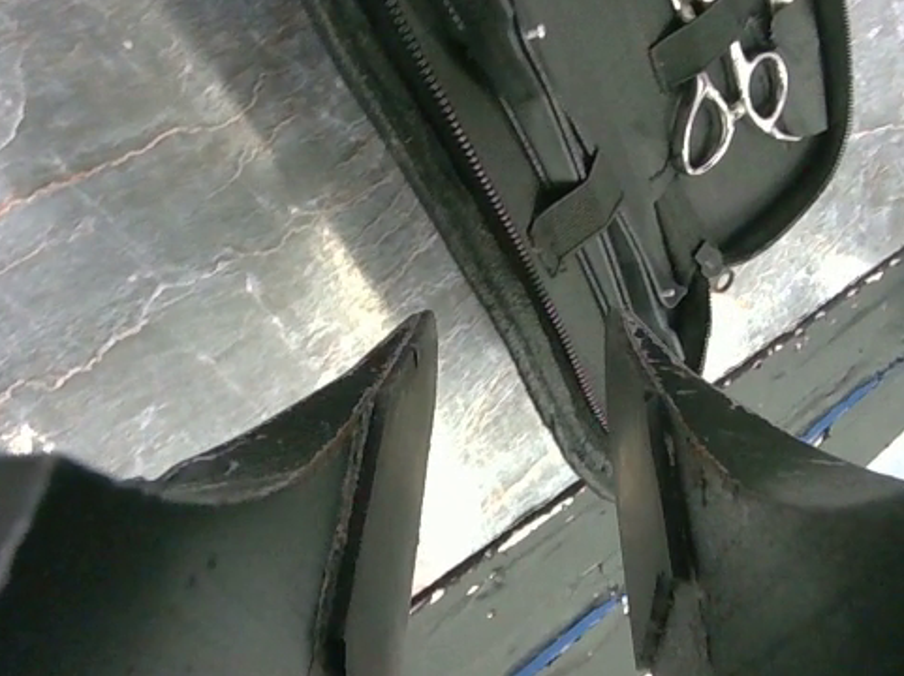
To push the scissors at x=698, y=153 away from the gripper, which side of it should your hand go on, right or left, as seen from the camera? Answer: left
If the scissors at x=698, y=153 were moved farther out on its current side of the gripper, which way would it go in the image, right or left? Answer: right
